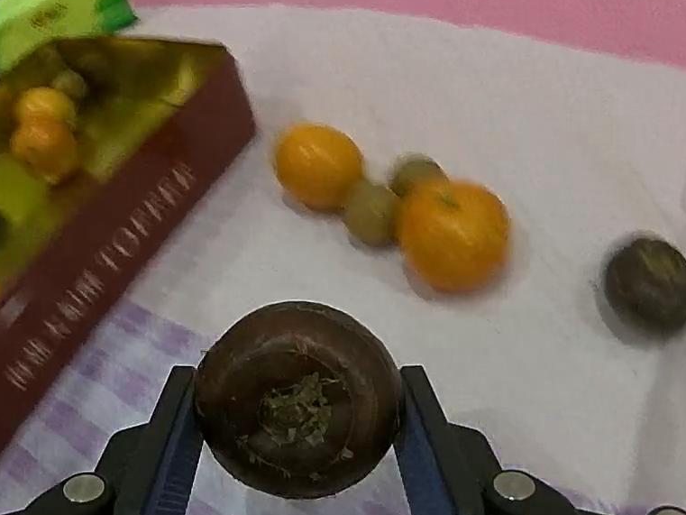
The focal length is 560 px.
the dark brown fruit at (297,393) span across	39 mm.
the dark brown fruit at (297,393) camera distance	101 mm.
